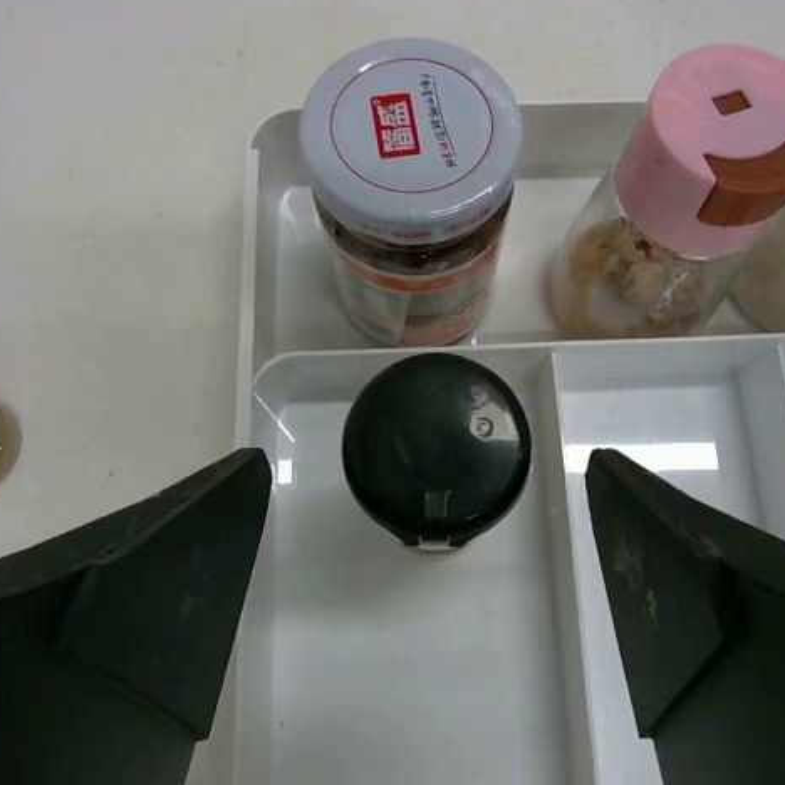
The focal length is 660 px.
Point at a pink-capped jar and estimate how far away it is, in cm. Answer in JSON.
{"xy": [728, 140], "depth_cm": 16.4}
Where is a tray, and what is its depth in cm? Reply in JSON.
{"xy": [396, 666], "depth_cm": 22.3}
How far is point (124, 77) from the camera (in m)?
0.299
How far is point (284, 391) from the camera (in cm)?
23.4
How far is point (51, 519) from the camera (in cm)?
23.8
